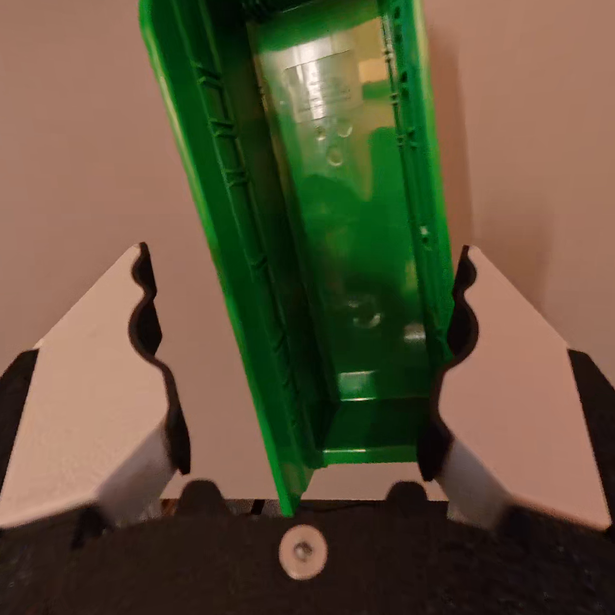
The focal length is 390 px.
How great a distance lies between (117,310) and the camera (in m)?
0.10

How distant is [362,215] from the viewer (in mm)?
246

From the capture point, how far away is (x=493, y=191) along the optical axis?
31.3 centimetres

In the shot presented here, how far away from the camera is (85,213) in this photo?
393 mm

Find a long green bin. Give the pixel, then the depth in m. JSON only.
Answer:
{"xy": [324, 167], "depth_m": 0.240}

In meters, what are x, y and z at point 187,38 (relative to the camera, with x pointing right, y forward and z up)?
(-0.053, 0.164, 0.118)

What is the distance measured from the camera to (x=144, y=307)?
0.324 feet

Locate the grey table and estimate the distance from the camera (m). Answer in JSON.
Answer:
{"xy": [14, 141], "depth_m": 0.378}

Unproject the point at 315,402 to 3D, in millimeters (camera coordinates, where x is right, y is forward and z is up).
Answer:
(5, 279, -65)

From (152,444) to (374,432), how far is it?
0.739 feet

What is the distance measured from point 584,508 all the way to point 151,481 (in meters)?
0.07

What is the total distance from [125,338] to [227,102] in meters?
0.15

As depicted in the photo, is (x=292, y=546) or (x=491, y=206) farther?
(x=491, y=206)

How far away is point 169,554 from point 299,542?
1.7 centimetres

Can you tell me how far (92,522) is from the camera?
6.1 cm

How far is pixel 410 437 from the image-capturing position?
0.26 metres

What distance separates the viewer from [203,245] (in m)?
0.38
